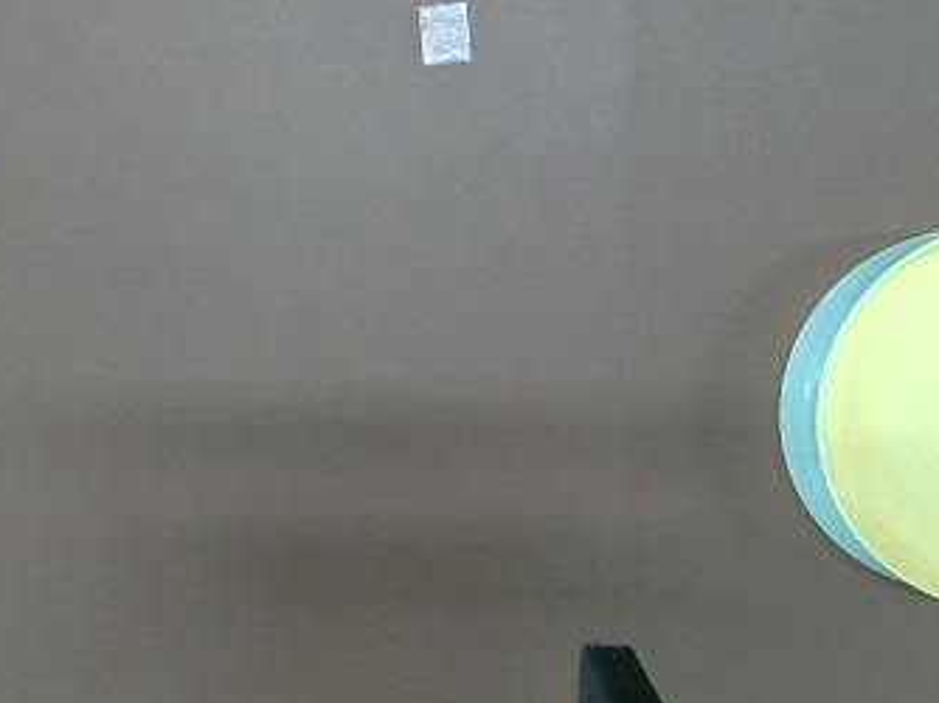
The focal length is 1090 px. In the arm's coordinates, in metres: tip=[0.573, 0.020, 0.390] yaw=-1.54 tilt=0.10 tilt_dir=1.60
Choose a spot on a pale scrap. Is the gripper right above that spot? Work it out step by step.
Pale scrap: at (445, 35)
Going straight down, the gripper lands at: (388, 310)
Offset right in the image: about 0.030 m
Offset up in the image: about 0.137 m
Image right, in the arm's axes = (cos(yaw), sin(yaw)) = (cos(-1.54), sin(-1.54)) = (0.031, -1.000)
Image up, in the arm's axes = (-sin(yaw), cos(yaw)) = (1.000, 0.031)
Move = offset right * image right + offset up * image up = 0.030 * (0.031, -1.000) + 0.137 * (1.000, 0.031) = (0.138, -0.026) m
New position = tip + move = (0.573, 0.020) + (0.138, -0.026) = (0.711, -0.006) m
Length of the move = sqrt(0.138^2 + (-0.026)^2) = 0.140 m
Lined up (within 0.02 m)? 0.140 >= 0.02, so no
